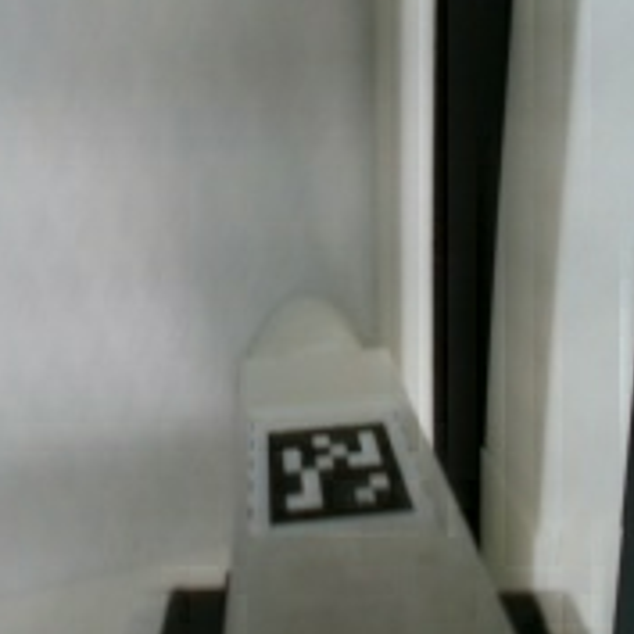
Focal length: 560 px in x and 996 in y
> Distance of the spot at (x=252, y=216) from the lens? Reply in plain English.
Seen from the camera, the spot at (x=252, y=216) lies at a depth of 139 millimetres.
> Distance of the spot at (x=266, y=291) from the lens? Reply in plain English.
Seen from the camera, the spot at (x=266, y=291) lies at a depth of 142 millimetres.
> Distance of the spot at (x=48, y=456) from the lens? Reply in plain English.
Seen from the camera, the spot at (x=48, y=456) lies at a depth of 141 millimetres.
